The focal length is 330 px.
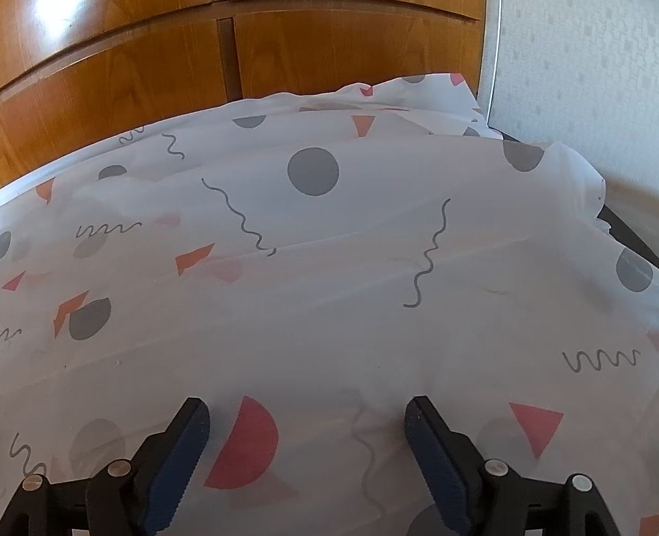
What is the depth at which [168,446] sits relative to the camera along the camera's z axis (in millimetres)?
73

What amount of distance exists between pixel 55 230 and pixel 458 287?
31.0cm

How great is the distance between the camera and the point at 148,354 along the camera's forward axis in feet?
0.417

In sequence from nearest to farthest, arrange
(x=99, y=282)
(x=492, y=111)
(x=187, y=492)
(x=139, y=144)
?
(x=187, y=492) → (x=99, y=282) → (x=139, y=144) → (x=492, y=111)

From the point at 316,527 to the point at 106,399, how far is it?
10.2 centimetres

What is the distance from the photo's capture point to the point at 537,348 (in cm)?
13.1

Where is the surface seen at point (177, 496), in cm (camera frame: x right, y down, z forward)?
(-4.1, 6.2, 6.6)

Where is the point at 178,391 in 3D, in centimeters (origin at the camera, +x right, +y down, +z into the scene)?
(-6.1, 4.9, 11.5)

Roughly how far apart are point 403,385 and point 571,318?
111 mm

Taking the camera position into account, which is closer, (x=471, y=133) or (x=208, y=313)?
(x=208, y=313)

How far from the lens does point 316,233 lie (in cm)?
18.9

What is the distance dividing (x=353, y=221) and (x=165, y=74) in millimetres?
310

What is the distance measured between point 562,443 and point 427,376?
70mm

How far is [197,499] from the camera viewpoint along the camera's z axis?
8.3 centimetres

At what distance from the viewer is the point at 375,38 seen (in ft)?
1.170

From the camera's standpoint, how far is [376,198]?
0.192m

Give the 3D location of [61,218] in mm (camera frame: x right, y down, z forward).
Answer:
(-233, -54, 217)

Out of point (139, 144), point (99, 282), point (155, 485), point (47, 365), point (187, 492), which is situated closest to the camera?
point (155, 485)

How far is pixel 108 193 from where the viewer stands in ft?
0.743

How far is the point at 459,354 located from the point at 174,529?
0.131 m

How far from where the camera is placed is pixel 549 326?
0.461 ft

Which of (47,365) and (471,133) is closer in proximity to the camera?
(47,365)

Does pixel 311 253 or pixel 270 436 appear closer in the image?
pixel 270 436
